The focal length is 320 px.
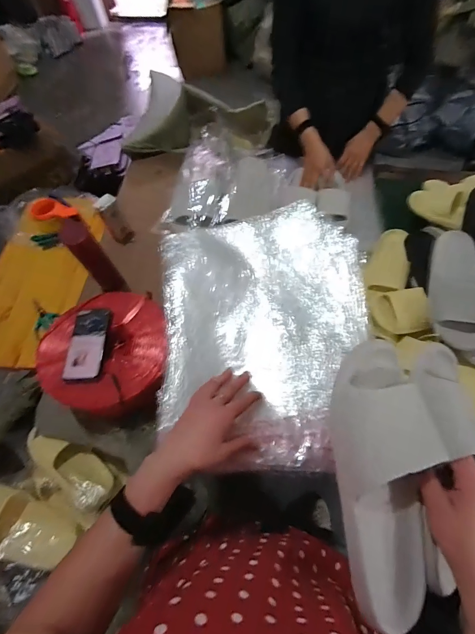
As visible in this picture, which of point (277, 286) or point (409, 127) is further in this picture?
point (409, 127)

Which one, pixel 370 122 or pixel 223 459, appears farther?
pixel 370 122

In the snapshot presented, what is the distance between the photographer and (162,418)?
0.507 meters

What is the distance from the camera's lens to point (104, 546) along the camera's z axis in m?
0.390

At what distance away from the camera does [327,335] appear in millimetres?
542

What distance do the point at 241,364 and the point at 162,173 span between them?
0.831 meters

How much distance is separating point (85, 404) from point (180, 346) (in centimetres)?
29.5

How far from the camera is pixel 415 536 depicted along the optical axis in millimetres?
366

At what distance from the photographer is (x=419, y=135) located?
2.142 m

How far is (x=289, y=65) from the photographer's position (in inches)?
36.46

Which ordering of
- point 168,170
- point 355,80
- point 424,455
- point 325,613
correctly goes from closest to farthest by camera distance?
point 325,613 < point 424,455 < point 355,80 < point 168,170

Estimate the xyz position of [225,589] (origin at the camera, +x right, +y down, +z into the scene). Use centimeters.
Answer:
(-0.9, 23.4, 29.5)

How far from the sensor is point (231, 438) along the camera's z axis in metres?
0.459

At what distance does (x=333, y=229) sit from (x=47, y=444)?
798 mm

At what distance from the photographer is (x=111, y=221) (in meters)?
0.989

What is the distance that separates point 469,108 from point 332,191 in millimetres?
1905

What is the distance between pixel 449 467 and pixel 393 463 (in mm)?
74

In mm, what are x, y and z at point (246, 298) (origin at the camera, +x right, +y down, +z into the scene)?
(18, -36, 588)

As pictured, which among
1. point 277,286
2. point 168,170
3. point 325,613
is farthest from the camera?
point 168,170

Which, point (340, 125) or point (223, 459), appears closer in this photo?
point (223, 459)

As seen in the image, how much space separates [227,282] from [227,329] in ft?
0.301

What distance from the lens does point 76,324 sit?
2.460 feet

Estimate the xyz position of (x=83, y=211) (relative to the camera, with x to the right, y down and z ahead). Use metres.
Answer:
(-0.514, -0.356, 1.096)
